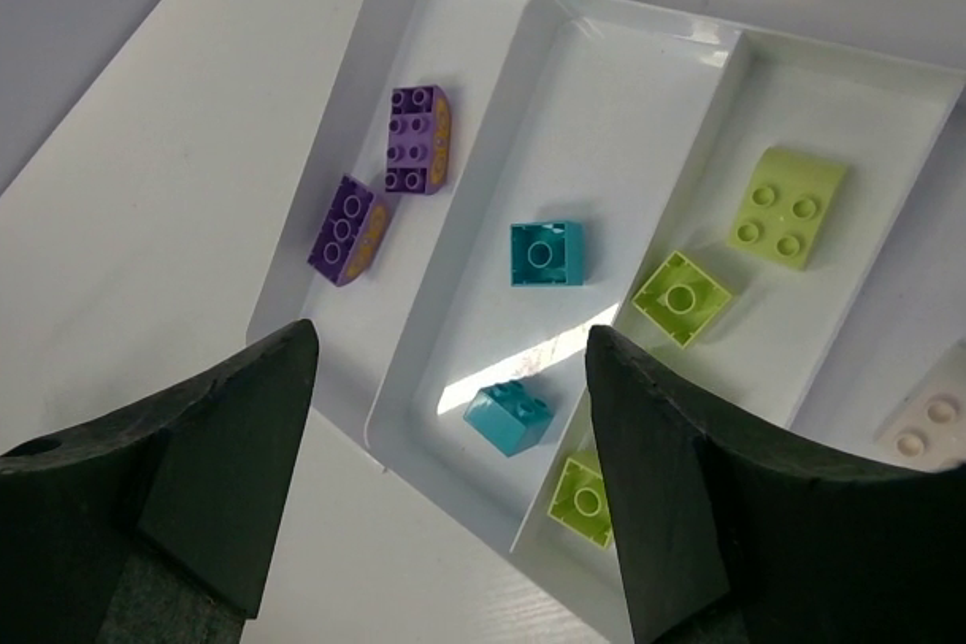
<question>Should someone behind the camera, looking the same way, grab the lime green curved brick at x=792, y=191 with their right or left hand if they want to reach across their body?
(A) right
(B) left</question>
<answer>B</answer>
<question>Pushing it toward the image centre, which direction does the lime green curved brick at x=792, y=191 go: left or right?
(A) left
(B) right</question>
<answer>A</answer>
